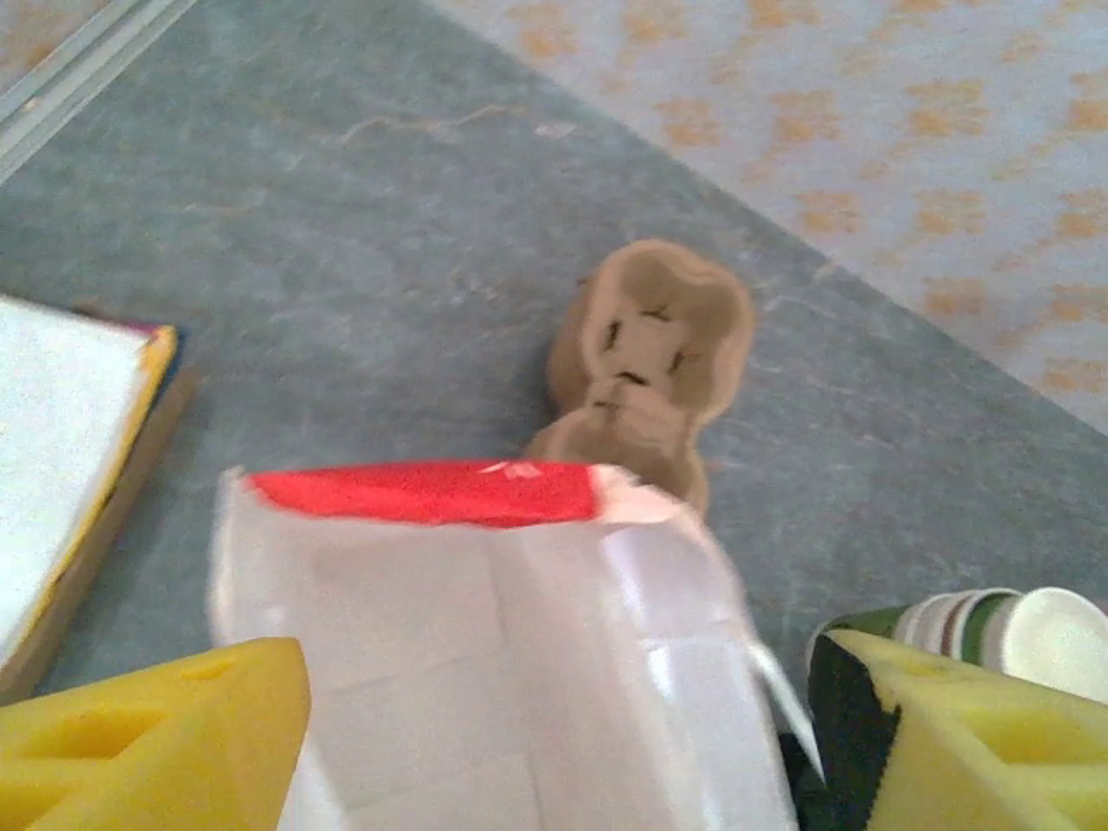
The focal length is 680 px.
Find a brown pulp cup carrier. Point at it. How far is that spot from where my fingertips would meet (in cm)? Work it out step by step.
Where the fingertips would meet: at (554, 669), depth ≈ 9.4 cm
Brown pulp cup carrier: at (651, 345), depth ≈ 44.9 cm
Ahead = object depth − fingertip depth = 44.9 − 9.4 = 35.5 cm
Right of the fingertips ≈ 6.9 cm
Down from the fingertips ≈ -8.2 cm
Distance = √(ahead² + right² + down²) = √(35.5² + 6.9² + (-8.2)²) = 37.1 cm
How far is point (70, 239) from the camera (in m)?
0.42
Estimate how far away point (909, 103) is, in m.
0.49
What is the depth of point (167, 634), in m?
0.38
